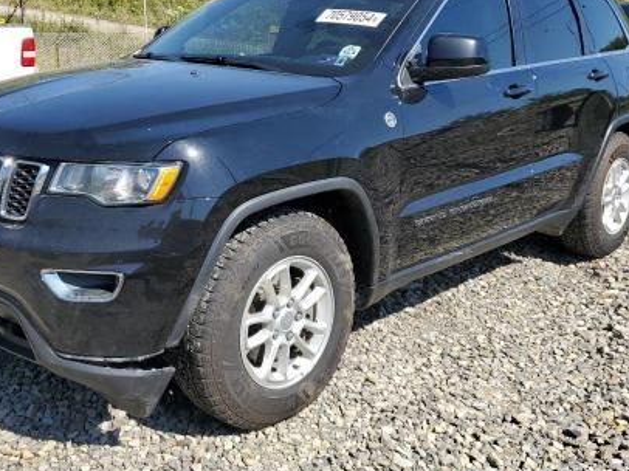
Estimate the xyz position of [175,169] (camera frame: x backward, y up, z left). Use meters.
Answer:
(-2.51, 0.21, 0.44)

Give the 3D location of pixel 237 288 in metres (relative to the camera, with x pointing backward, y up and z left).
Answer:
(-2.69, -0.18, 0.26)

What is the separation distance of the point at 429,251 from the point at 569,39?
1.81 metres

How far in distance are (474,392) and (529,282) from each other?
58.6 inches

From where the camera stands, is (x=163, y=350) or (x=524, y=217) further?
(x=524, y=217)

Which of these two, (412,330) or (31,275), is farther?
(412,330)

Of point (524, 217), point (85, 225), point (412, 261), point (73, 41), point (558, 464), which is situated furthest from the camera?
point (73, 41)

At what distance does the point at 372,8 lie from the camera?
3.60 metres

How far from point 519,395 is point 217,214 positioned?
5.33 feet

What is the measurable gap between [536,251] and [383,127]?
2.50m

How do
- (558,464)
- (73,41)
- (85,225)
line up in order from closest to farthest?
(85,225) → (558,464) → (73,41)

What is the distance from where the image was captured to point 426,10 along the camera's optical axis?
11.6 ft

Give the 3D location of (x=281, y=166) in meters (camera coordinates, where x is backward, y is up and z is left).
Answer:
(-2.77, 0.24, 0.12)

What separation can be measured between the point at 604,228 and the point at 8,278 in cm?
377

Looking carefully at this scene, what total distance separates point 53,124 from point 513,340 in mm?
2449

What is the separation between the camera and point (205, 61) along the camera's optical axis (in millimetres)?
3631

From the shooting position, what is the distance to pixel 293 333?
2.99 metres

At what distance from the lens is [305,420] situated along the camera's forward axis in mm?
3168

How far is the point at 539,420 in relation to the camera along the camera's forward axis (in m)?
3.25

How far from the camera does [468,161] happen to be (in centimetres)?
368

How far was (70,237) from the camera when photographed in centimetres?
245

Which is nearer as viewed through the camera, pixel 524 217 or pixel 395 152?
pixel 395 152

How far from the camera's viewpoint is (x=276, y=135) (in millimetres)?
2797
